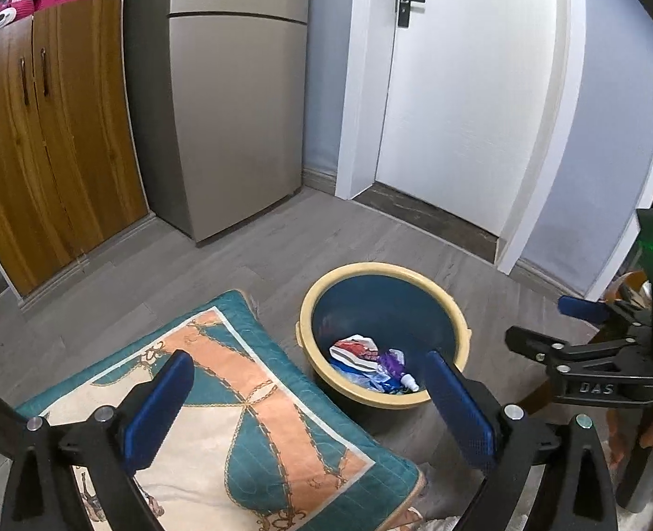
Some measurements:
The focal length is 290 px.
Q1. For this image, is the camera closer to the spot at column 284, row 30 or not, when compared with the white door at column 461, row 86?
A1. Yes.

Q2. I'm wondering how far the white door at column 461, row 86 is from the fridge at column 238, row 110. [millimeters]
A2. 883 mm.

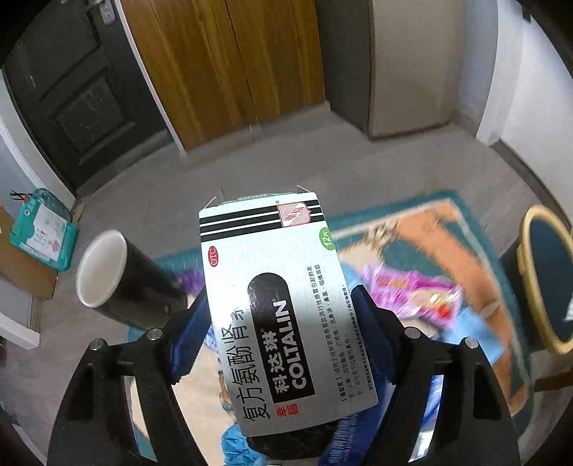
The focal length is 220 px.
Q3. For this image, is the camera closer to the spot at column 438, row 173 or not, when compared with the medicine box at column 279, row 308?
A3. No.

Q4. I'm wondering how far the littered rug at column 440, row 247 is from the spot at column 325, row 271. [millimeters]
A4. 208 mm.

